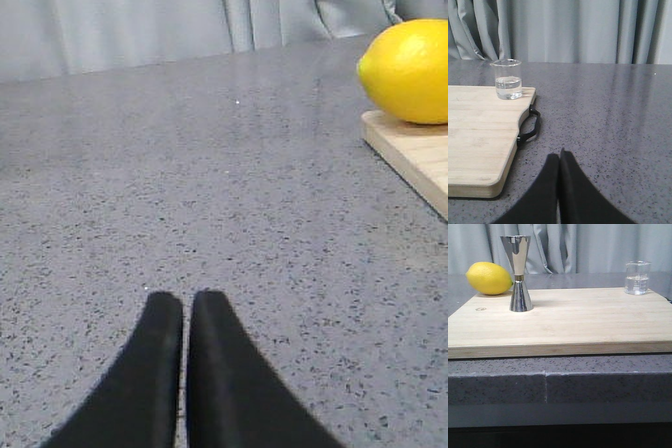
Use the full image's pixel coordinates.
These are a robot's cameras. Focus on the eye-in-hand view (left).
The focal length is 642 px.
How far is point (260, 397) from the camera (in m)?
0.079
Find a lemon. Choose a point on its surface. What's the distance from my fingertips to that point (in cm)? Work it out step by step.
Where the fingertips would meet: pixel (185, 337), depth ≈ 11.6 cm
Lemon: pixel (432, 70), depth ≈ 36.9 cm
Forward = object depth − fingertip depth = 36.9 − 11.6 = 25.3 cm
Right of the fingertips ≈ 14.0 cm
Down from the fingertips ≈ -8.1 cm
Total distance = √(forward² + right² + down²) = √(25.3² + 14.0² + (-8.1)²) = 30.0 cm
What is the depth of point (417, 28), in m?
0.382
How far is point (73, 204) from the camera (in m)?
0.411
